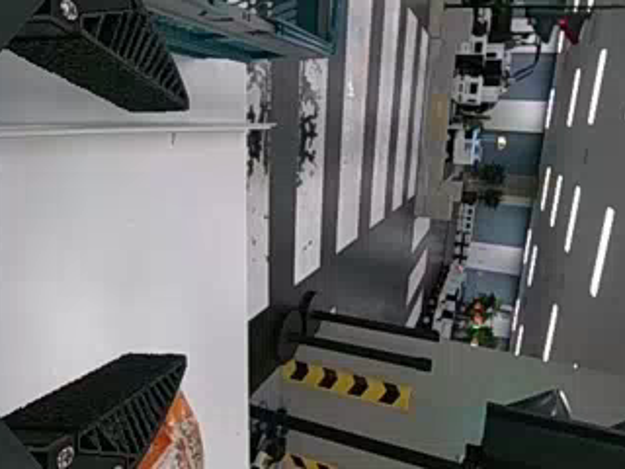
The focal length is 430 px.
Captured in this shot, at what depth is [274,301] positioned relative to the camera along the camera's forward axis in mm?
2431

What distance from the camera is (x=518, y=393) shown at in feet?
7.861

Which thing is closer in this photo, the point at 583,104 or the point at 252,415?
the point at 252,415

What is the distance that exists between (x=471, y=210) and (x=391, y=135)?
10.754 metres

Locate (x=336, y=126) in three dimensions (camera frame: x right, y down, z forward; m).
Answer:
(0.176, -0.758, 2.953)

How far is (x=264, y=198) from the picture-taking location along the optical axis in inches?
85.62

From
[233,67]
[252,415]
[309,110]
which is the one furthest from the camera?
[309,110]

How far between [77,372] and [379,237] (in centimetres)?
431.2

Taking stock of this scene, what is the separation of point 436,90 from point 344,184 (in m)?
4.056

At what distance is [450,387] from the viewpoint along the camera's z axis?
8.068 feet

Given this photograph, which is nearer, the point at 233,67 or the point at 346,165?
the point at 233,67

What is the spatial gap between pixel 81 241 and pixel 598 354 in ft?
20.359

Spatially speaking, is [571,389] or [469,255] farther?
[469,255]

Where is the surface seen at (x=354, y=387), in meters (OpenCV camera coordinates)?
(0.250, 0.899, 2.468)

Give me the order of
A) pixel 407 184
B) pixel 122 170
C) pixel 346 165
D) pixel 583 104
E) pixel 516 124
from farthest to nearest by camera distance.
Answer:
pixel 516 124
pixel 583 104
pixel 407 184
pixel 346 165
pixel 122 170

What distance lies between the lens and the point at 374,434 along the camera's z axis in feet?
8.084

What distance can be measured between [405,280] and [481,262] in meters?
8.825

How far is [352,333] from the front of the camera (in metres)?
3.161

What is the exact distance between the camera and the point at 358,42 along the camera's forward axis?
3136 mm

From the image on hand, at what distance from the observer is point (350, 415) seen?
252.1cm

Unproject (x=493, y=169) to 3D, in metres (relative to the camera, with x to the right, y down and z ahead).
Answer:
(6.027, -2.184, 13.654)

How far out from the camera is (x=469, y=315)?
33.597 feet

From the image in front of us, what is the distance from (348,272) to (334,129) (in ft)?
4.290
